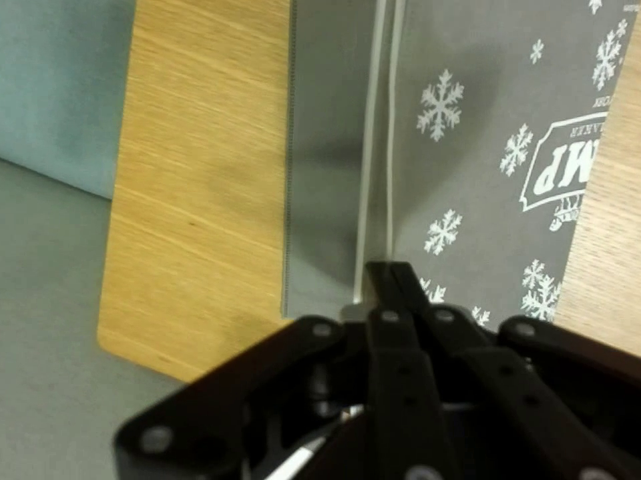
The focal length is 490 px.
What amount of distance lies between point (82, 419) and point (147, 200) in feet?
0.788

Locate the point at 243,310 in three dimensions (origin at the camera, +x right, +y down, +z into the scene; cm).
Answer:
(-6.1, 5.5, 38.1)

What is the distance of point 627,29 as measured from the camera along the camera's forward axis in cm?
25.0

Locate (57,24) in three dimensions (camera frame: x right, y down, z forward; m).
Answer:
(-0.327, -0.268, 0.594)

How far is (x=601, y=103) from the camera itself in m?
0.263

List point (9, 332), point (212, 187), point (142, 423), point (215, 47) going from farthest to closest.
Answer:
point (9, 332), point (212, 187), point (215, 47), point (142, 423)

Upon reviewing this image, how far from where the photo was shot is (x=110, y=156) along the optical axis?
0.669 metres

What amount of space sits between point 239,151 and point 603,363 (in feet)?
0.837

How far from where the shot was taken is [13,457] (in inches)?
15.97

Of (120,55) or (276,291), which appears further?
(120,55)

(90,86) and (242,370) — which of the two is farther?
(90,86)

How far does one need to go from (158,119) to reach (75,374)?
30.6 centimetres

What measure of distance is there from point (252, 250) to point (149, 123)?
112 millimetres

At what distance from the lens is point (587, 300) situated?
0.321 meters

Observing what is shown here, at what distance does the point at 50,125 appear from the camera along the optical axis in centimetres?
66.8

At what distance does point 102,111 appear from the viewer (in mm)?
638

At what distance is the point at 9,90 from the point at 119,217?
0.441 meters

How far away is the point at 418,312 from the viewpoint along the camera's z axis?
13.4 cm

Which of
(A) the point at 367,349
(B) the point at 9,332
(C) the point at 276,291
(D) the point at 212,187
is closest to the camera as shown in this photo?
(A) the point at 367,349

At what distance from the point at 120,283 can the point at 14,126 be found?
443mm

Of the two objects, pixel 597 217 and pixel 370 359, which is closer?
pixel 370 359

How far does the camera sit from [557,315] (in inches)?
12.98

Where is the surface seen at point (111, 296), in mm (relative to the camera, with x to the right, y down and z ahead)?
(-175, 47, 402)
